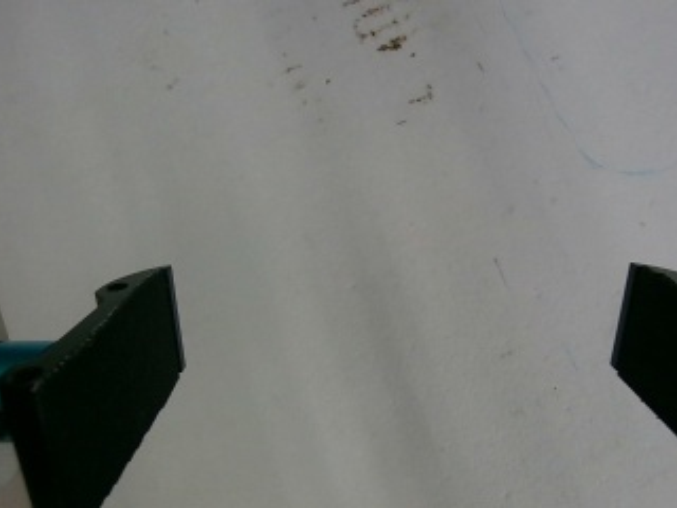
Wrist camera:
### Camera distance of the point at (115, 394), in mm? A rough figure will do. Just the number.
76

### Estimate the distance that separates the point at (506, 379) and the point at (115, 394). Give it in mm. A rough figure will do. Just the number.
188

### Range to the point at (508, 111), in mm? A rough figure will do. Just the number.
235

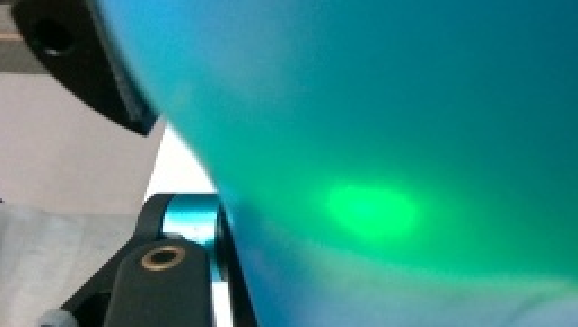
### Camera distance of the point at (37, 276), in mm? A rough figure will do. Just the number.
401

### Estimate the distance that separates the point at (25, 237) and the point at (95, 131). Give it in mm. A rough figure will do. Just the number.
854

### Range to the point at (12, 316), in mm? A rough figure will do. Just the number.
385

